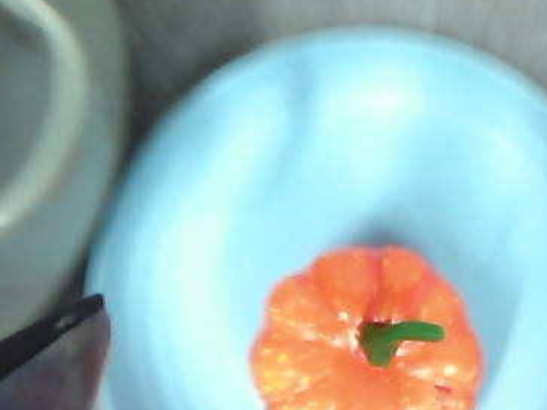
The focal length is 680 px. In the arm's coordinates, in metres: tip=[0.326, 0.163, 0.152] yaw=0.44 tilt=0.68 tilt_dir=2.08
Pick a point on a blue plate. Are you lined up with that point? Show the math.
Blue plate: at (339, 137)
Spot straight below the gripper: (360, 342)
Gap right in the picture ≈ -0.011 m
Gap up in the picture ≈ 0.087 m
Picture right, in the arm's axes = (cos(yaw), sin(yaw)) = (cos(0.44), sin(0.44)) = (0.905, 0.426)
Picture up, in the arm's axes = (-sin(yaw), cos(yaw)) = (-0.426, 0.905)
Move = gap right × picture right + gap up × picture up = -0.011 × (0.905, 0.426) + 0.087 × (-0.426, 0.905) = (-0.047, 0.074) m
Goal = tip + move = (0.326, 0.163) + (-0.047, 0.074) = (0.279, 0.237) m
Length of the move = √((-0.047)² + 0.074²) = 0.088 m
Lined up (within 0.02 m)? 0.088 ≥ 0.02, so no
